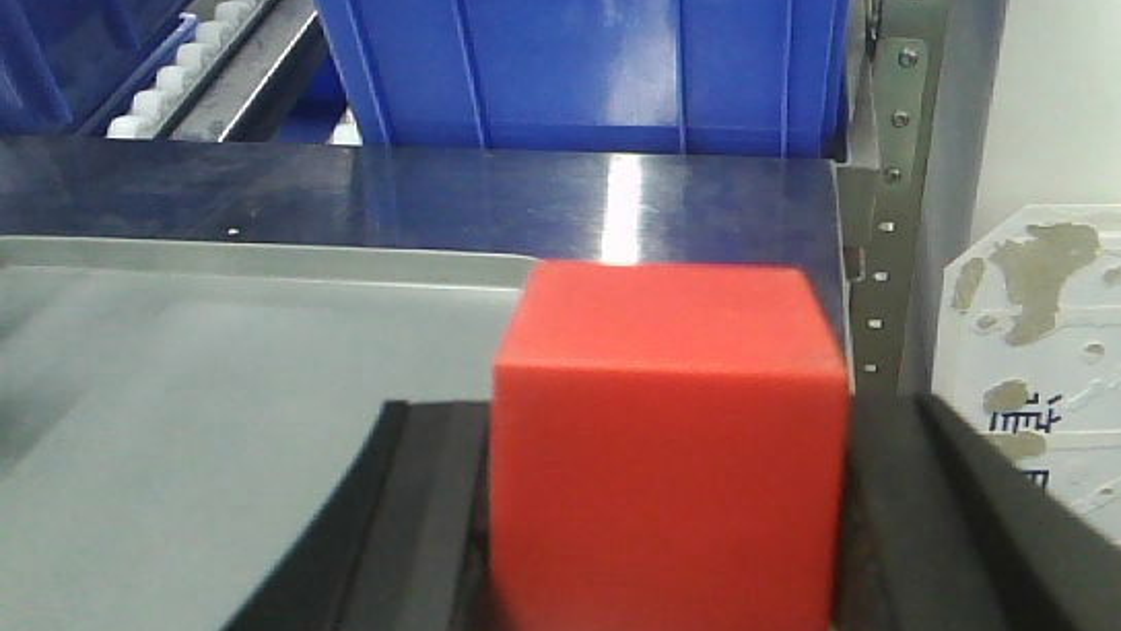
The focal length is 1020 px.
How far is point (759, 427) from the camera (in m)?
0.093
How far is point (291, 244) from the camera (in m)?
0.581
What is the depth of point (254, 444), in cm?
44.1
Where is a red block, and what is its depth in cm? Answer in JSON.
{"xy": [670, 419], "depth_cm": 9.2}
